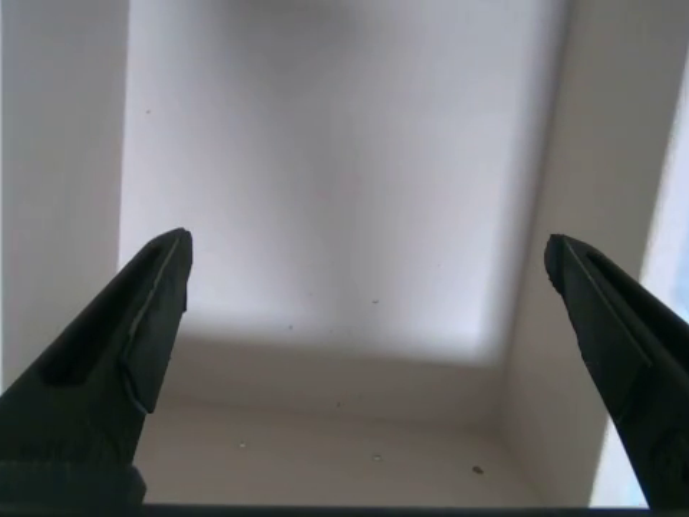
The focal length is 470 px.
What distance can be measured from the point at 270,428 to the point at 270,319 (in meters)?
0.086

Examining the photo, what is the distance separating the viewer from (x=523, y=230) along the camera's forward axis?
0.371 metres

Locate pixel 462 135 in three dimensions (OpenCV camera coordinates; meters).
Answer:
(0.089, -0.093, 0.357)

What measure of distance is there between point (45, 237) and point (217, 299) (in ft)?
0.458

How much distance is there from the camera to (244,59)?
0.342 metres

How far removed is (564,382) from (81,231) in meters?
0.332

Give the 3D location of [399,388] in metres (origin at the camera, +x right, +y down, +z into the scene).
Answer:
(0.046, 0.110, 0.398)

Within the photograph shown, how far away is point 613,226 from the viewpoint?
263mm

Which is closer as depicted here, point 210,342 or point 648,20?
point 648,20

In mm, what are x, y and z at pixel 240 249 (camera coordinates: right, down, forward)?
(-82, -7, 372)

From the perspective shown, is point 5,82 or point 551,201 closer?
point 5,82

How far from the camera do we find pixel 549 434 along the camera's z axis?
324 mm

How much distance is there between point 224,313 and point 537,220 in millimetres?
254

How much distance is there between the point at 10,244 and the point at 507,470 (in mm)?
356

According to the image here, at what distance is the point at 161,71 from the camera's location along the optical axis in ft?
1.116

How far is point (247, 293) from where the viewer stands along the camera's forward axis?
0.378 metres

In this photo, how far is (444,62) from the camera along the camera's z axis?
13.28 inches

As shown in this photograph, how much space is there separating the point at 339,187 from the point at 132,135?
0.522 feet

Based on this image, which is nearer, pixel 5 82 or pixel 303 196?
pixel 5 82

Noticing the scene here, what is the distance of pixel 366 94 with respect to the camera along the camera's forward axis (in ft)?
1.142

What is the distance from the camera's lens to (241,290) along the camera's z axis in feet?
1.239
